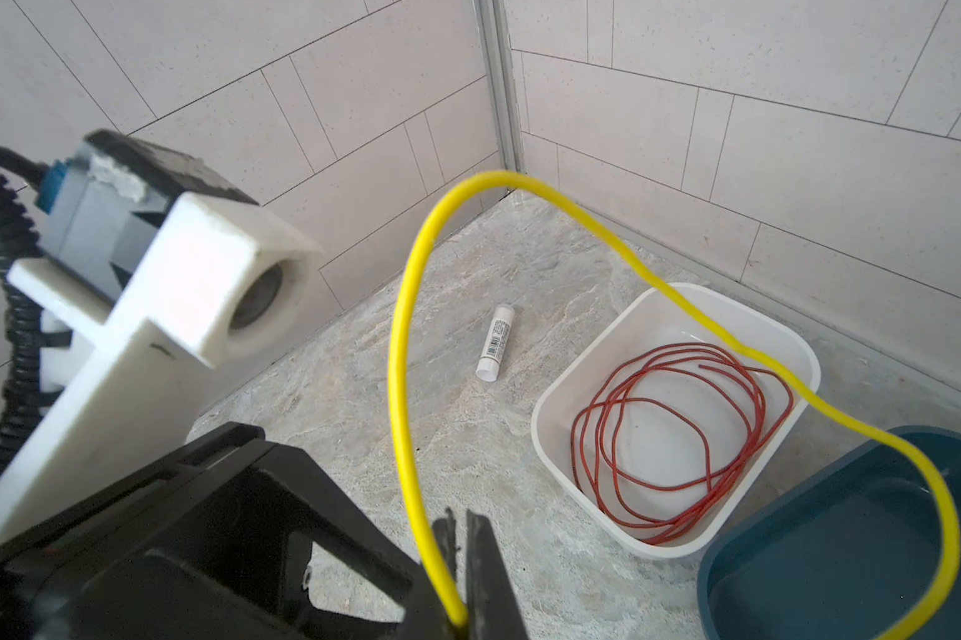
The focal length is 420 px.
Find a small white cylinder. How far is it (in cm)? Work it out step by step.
Position in the image: (503, 316)
Edges: (484, 381), (505, 304)
Size in the image = √((505 − 484)² + (381 − 304)²) = 80 px
True size ≈ 9.8 cm
Depth = focal length × true size / size in the image = 420 × 9.8 / 80 = 51.5 cm
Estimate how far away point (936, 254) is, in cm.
36.3
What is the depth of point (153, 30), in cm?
42.5
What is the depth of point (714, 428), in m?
0.406
